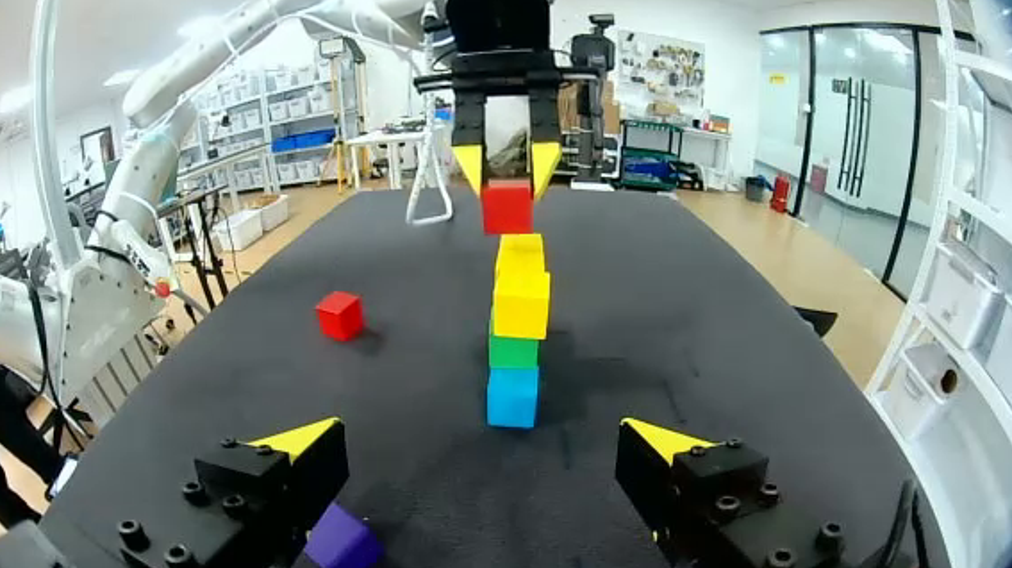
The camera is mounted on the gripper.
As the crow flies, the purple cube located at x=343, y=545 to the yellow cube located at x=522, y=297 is 15cm.
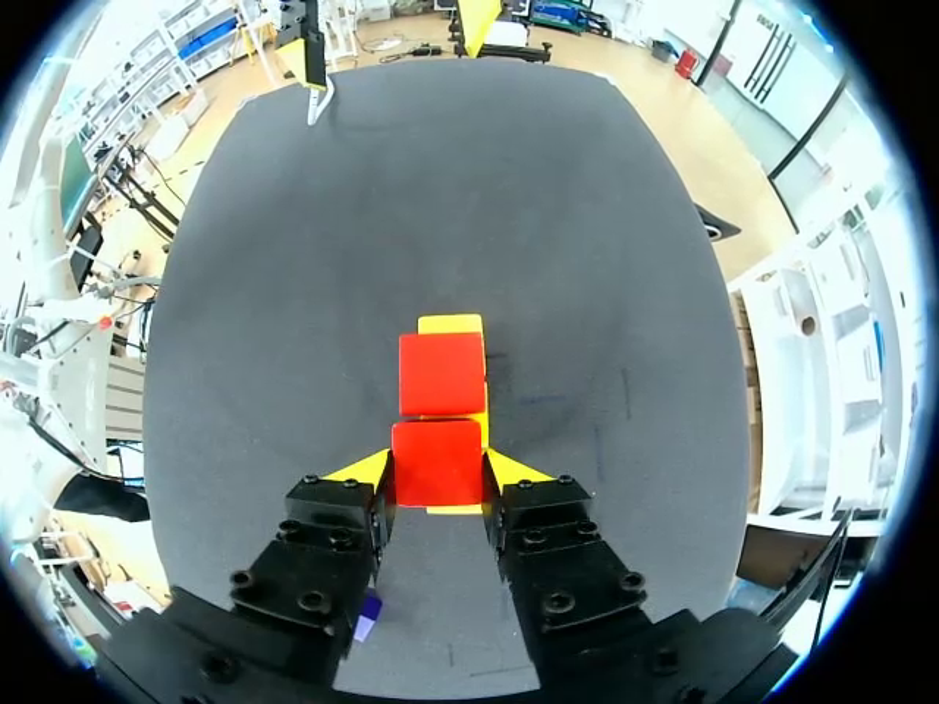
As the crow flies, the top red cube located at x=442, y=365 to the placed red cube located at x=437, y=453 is 4cm.
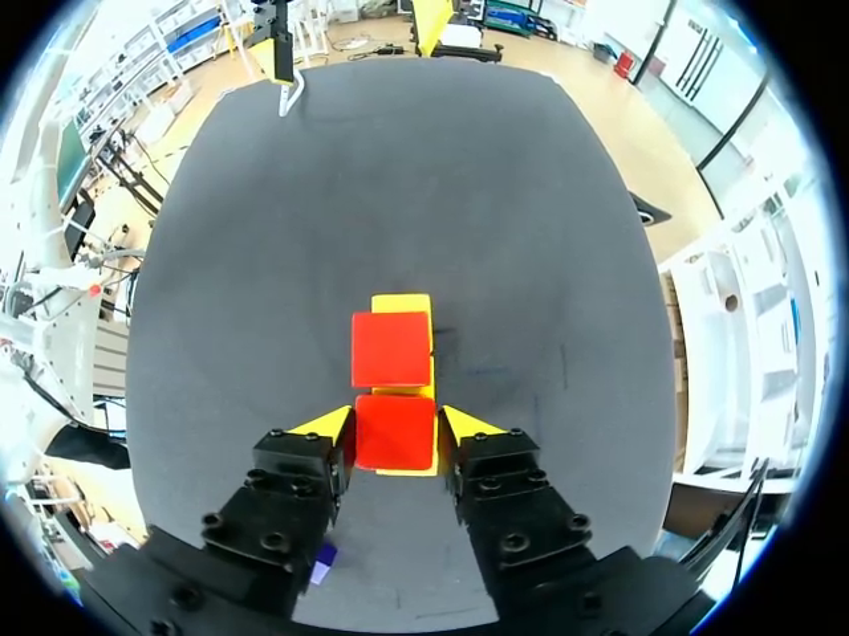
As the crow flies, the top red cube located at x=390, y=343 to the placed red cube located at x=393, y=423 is 4cm.
